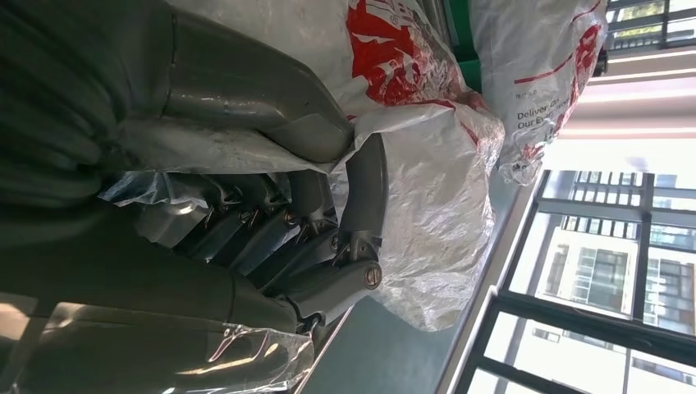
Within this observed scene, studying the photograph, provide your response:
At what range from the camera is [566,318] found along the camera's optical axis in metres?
2.367

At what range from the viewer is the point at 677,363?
6.745 feet

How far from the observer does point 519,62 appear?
37.0 cm

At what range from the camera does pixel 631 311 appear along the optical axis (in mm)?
2320

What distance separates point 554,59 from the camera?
36.2 cm

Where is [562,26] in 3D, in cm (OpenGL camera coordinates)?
(21.2, 17.2, -34.4)

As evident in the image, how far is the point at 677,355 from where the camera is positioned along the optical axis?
2.072m

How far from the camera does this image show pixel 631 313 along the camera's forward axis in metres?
2.317

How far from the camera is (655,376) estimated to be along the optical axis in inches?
80.77

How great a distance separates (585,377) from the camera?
217.7 centimetres
